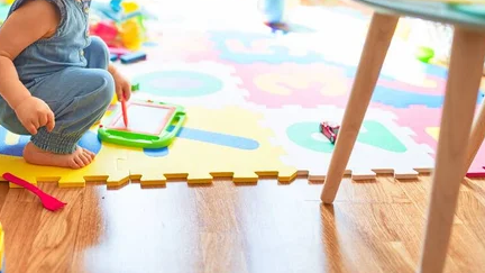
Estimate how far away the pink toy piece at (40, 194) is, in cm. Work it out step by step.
Opposite edges: (2, 174), (61, 209)
Actual span ≈ 11.0 cm
Span in pixels = √((61 - 2)² + (209 - 174)²) = 69 px
Focal length ≈ 650 px
Depth = focal length · actual span / span in pixels = 650 · 11.0 / 69 = 103.6 cm
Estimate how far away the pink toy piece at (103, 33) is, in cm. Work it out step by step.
Opposite edges: (90, 26), (117, 45)
Actual span ≈ 9.2 cm
Span in pixels = √((117 - 90)² + (45 - 26)²) = 33 px
Depth = focal length · actual span / span in pixels = 650 · 9.2 / 33 = 181.2 cm
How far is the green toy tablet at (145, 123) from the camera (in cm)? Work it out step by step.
Opposite edges: (100, 124), (177, 135)
Actual span ≈ 15.5 cm
Span in pixels = √((177 - 100)² + (135 - 124)²) = 78 px
Depth = focal length · actual span / span in pixels = 650 · 15.5 / 78 = 129.2 cm
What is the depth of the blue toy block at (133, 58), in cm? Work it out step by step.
Opposite edges: (119, 59), (146, 55)
Actual span ≈ 7.1 cm
Span in pixels = √((146 - 119)² + (59 - 55)²) = 27 px
Depth = focal length · actual span / span in pixels = 650 · 7.1 / 27 = 170.9 cm
